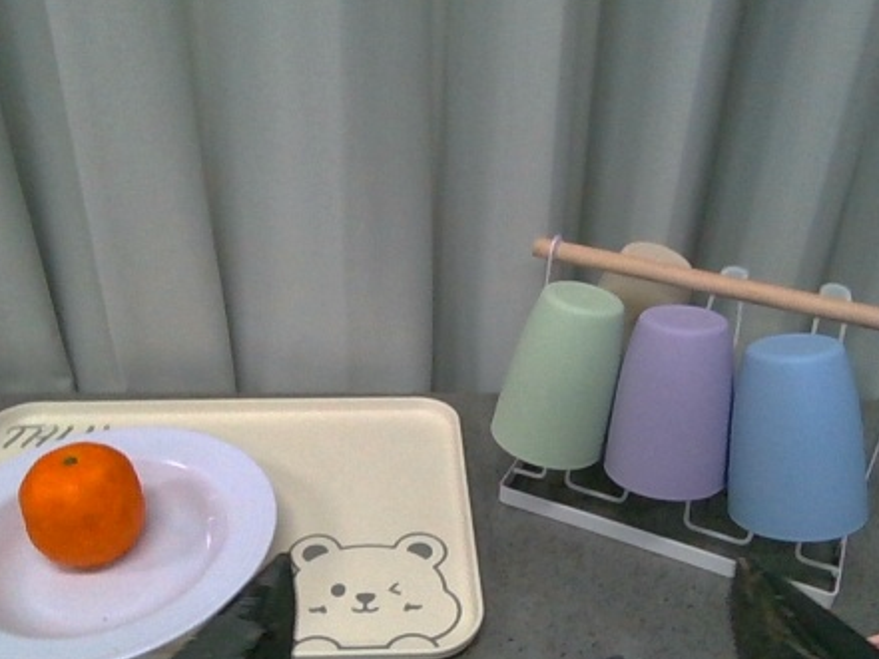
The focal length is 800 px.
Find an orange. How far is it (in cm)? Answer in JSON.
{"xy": [80, 496], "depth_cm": 47.6}
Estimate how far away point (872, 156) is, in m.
0.656
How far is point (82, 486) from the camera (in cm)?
47.8
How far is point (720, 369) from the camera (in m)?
0.470
